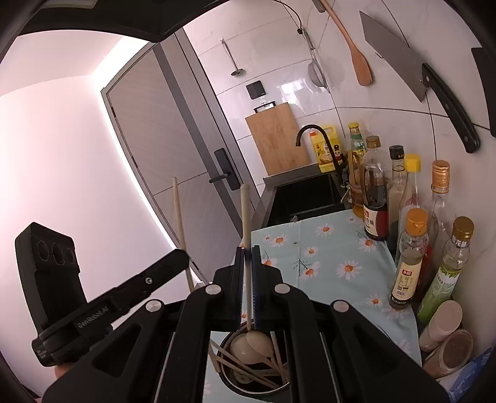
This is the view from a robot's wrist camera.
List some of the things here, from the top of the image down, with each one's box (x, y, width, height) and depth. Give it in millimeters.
1. wooden spatula: [320, 0, 53, 86], 316 mm
2. metal ladle: [302, 28, 28, 66], 695 mm
3. wooden cutting board: [246, 103, 65, 72], 972 mm
4. glass bottle: [348, 122, 18, 97], 444 mm
5. black faucet: [295, 124, 52, 62], 843 mm
6. glass bottle: [360, 135, 29, 106], 363 mm
7. glass bottle: [387, 145, 20, 111], 287 mm
8. black sink: [267, 174, 78, 52], 1008 mm
9. beige spoon: [230, 333, 48, 37], 182 mm

